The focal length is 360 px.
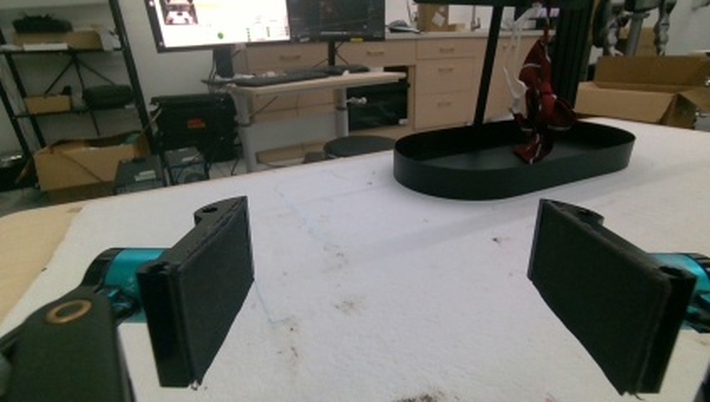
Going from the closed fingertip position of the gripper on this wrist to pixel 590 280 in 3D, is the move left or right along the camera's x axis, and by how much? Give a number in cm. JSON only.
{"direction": "right", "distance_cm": 4.1}

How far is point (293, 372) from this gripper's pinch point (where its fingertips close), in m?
0.099

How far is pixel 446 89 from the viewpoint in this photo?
2608mm

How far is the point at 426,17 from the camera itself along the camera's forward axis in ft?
8.666

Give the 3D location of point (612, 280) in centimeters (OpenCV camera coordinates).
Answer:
(5.1, 1.6, 7.2)

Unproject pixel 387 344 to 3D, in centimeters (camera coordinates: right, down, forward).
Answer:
(1.6, 7.2, 18.3)

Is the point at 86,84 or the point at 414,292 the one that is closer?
the point at 414,292

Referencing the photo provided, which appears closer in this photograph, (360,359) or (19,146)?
(360,359)

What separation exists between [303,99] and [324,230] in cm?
203.6

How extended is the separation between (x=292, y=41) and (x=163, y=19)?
59.0 cm

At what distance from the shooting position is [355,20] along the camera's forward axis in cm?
190.2

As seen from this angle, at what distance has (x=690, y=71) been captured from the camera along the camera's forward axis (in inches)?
70.49

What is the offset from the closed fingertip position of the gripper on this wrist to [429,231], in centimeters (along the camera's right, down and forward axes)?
(4.9, 1.7, 17.4)

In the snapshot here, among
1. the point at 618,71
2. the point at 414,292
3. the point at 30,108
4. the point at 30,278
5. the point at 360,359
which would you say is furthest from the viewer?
the point at 30,108

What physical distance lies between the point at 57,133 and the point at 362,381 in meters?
3.276

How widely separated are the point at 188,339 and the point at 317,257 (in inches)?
7.68

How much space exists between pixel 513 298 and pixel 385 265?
8.1 centimetres

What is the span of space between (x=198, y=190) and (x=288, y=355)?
0.888 ft

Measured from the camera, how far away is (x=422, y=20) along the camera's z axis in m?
2.643

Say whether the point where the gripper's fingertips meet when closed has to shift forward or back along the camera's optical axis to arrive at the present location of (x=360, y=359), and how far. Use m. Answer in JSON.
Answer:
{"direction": "forward", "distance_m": 0.061}

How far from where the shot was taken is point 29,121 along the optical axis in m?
2.489

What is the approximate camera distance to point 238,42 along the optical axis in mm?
1610

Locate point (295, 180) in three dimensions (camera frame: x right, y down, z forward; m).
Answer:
(-0.067, -0.024, 0.411)

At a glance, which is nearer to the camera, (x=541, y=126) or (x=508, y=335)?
(x=508, y=335)

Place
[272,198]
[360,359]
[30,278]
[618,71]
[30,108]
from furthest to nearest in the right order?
[30,108], [618,71], [272,198], [30,278], [360,359]

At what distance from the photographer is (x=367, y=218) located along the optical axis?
315mm

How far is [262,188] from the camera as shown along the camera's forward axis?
1.292ft
